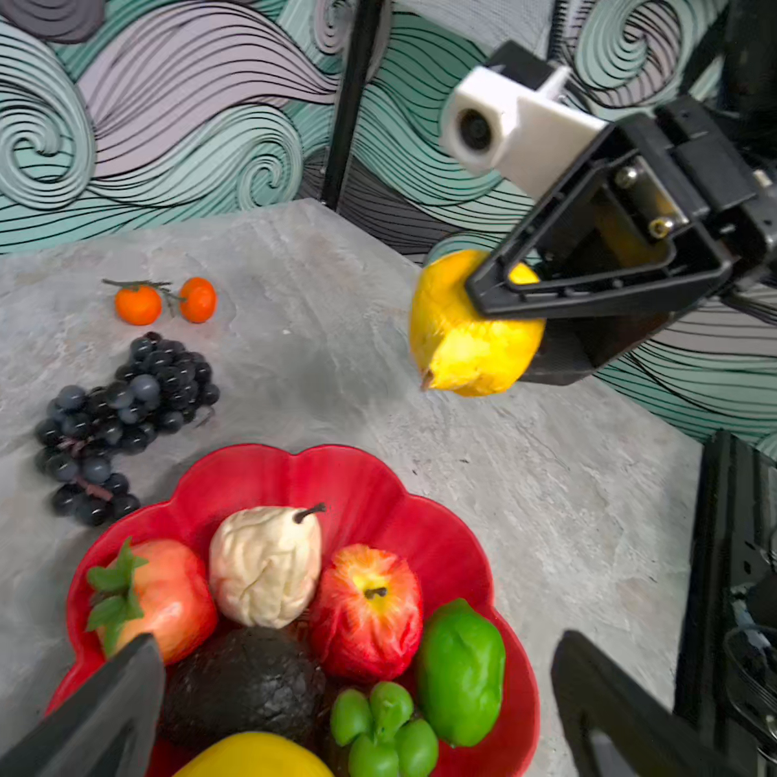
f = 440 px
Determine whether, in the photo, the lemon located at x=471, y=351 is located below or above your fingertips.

above

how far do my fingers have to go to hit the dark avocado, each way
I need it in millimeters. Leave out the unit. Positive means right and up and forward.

[-51, -122, 66]

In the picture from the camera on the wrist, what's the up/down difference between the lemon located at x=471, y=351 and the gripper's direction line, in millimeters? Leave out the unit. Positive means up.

32

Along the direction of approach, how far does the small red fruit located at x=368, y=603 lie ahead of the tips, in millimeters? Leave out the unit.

104

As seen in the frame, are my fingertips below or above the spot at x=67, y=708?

above

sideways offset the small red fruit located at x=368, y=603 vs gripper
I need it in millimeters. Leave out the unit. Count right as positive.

6

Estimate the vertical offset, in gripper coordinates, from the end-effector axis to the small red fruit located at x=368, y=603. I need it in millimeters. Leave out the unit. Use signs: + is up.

-116

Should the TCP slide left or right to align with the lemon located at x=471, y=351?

right

